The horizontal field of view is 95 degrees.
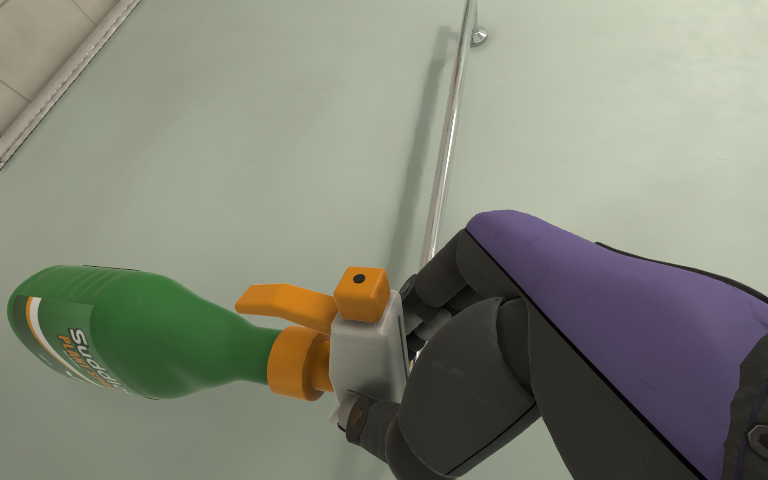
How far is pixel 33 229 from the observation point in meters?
0.648

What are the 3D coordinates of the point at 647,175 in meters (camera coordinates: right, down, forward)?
(0.299, -0.073, 0.399)

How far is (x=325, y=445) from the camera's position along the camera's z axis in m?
0.352

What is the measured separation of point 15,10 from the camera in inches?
33.25

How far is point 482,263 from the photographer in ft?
0.341

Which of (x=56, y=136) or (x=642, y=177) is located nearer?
(x=642, y=177)

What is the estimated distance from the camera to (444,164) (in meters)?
0.385

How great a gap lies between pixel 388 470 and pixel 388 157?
0.382m

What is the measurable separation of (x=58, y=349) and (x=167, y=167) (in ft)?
1.742

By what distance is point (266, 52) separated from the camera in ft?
2.406

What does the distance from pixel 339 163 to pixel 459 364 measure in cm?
48.0

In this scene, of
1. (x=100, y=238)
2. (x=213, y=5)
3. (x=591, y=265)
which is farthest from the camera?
(x=213, y=5)

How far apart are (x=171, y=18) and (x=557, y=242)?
1.200m

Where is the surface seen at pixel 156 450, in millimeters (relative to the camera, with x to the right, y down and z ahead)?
(-254, 235, 393)

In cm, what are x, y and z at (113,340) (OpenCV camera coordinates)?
(-13.1, 4.9, 17.0)

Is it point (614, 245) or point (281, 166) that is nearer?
point (614, 245)

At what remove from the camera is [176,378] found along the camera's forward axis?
7.14 inches

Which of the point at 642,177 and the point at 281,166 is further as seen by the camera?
the point at 281,166

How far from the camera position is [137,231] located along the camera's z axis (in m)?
0.573

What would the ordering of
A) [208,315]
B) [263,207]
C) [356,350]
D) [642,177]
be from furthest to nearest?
[263,207]
[642,177]
[208,315]
[356,350]

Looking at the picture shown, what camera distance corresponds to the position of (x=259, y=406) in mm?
387

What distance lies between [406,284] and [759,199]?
1.400 feet

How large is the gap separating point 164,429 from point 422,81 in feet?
1.942
